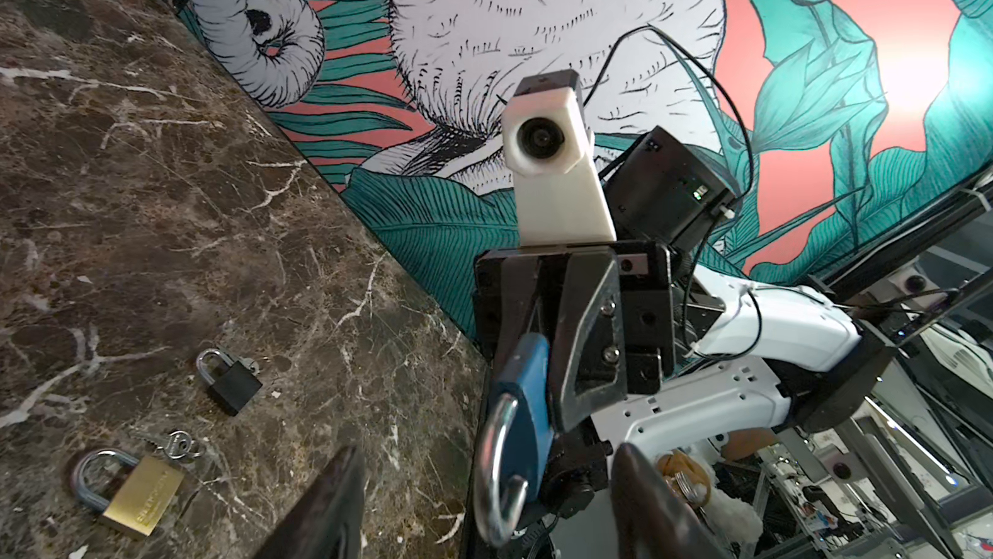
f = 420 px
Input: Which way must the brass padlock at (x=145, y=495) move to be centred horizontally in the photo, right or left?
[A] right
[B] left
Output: A
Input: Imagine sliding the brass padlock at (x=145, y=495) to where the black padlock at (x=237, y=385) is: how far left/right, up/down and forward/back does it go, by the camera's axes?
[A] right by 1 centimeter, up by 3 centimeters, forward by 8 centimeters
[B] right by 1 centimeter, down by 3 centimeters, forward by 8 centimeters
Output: A
